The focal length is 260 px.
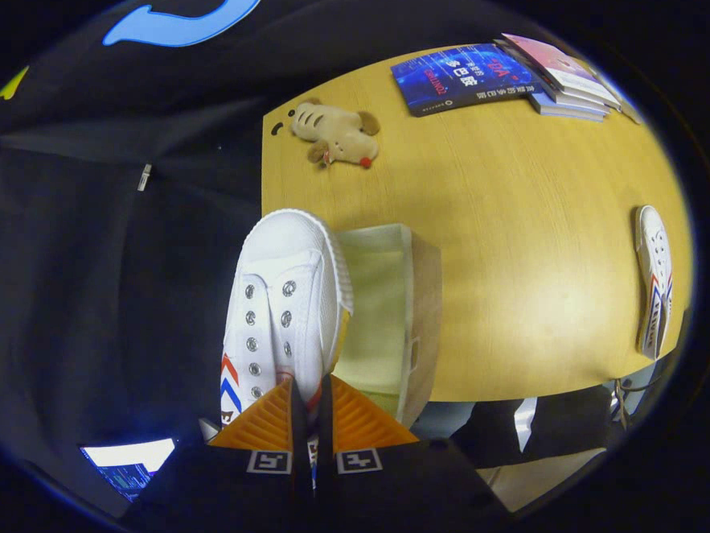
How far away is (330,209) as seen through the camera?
49.8 cm

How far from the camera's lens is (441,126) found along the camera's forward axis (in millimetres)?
394

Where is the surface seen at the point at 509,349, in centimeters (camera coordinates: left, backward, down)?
(-23.2, -32.1, 13.2)

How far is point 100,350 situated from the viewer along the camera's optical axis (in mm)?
455

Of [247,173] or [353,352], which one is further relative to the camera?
[247,173]

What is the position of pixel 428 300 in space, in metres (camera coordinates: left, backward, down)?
(-0.084, -0.291, 0.043)

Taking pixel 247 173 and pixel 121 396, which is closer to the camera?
pixel 121 396

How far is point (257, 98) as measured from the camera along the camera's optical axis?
0.625 metres

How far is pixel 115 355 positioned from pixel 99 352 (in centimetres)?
5.7

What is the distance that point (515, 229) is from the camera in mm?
332

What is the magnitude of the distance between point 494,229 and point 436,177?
0.439 ft

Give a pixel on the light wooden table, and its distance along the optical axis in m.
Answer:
[516, 241], 0.331 m

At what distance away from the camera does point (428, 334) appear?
11.81 inches

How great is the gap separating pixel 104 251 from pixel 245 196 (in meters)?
0.602

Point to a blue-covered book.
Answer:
(460, 76)

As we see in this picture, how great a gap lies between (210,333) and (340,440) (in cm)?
86.5

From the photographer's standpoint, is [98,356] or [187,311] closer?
[98,356]

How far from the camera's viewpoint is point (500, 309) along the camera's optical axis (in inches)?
13.25

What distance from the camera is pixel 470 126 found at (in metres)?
0.366
